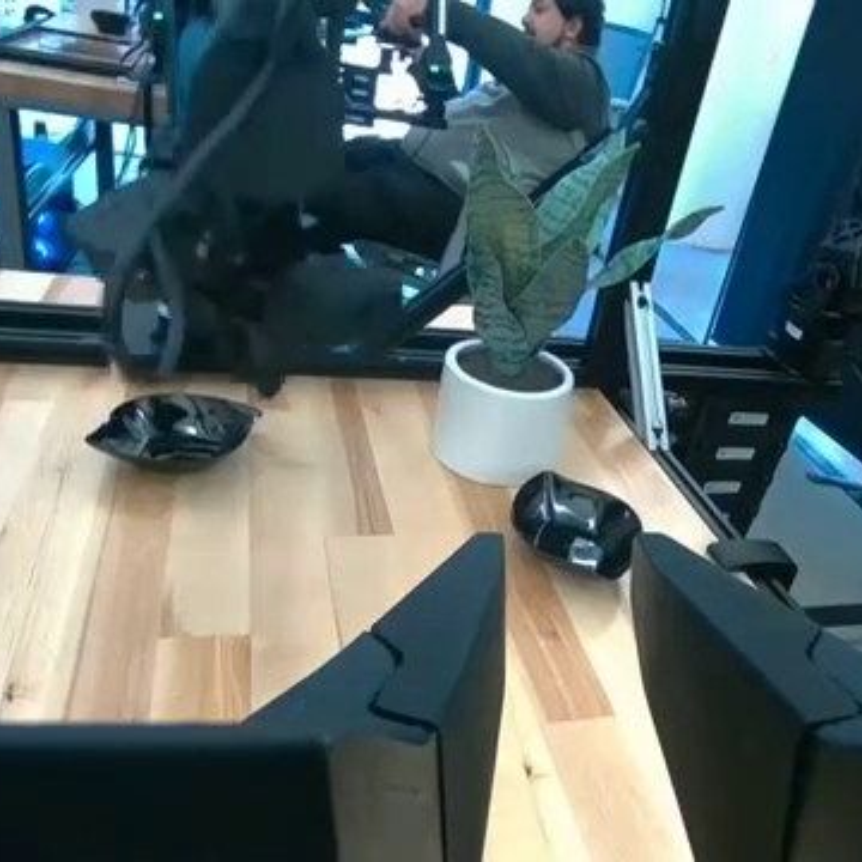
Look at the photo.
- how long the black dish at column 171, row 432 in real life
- about 0.094 meters
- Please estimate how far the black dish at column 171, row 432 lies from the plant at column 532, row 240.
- about 0.258 meters
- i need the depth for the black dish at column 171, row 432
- about 0.488 meters
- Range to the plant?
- about 0.490 meters
